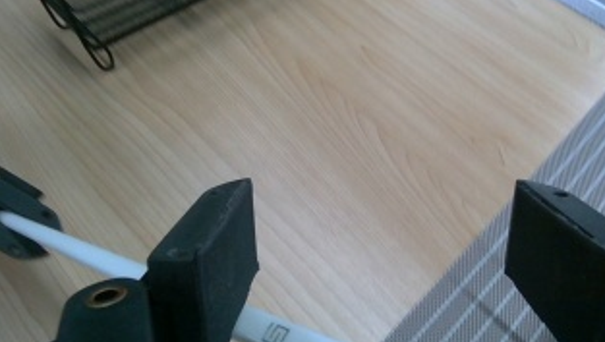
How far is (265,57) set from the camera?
35.7 centimetres

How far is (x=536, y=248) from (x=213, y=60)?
0.313 metres

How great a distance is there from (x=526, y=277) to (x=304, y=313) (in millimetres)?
175

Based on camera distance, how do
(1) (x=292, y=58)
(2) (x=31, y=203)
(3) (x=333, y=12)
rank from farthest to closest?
(3) (x=333, y=12) → (1) (x=292, y=58) → (2) (x=31, y=203)

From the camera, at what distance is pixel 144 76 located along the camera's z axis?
0.343 m

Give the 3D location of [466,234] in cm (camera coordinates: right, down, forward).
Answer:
(11.0, 4.3, 27.1)

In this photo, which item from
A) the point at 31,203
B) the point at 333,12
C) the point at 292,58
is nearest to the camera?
the point at 31,203

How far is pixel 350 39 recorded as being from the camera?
0.370 meters

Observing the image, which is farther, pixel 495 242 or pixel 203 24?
pixel 203 24

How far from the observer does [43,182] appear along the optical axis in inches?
11.47

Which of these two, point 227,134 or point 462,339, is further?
point 227,134

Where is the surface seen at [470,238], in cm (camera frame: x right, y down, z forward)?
(11.3, 4.5, 26.9)

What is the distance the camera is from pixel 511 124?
1.059 feet

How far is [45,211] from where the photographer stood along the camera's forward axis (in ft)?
0.642

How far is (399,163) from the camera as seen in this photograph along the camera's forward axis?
301mm

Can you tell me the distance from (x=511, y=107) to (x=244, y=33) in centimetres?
23.3

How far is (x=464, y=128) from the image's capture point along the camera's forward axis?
31.9 centimetres

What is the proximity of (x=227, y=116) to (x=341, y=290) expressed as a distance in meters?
0.155

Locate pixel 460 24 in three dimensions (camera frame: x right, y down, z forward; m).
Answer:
(0.150, -0.139, 0.387)

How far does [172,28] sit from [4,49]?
0.414ft

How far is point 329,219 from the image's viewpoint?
27.7 cm

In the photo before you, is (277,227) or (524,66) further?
(524,66)

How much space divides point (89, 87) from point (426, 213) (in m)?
0.266
